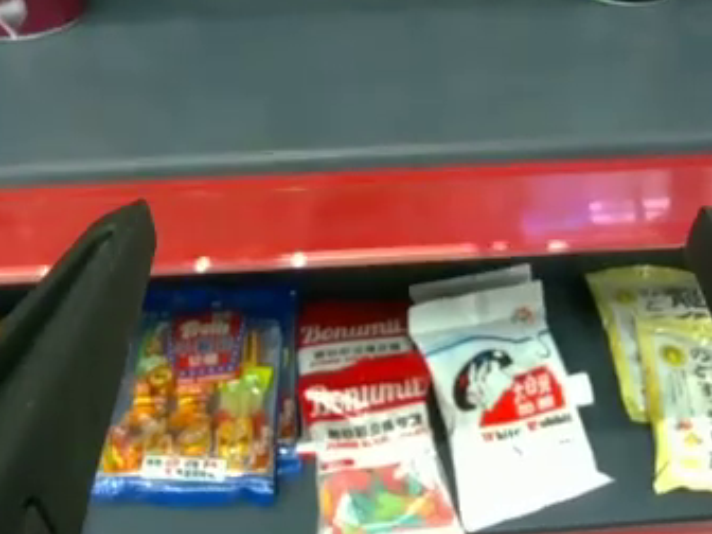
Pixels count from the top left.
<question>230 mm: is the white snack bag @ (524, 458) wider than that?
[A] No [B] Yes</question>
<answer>A</answer>
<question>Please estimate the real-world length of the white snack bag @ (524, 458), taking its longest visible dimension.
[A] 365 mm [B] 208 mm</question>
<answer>B</answer>
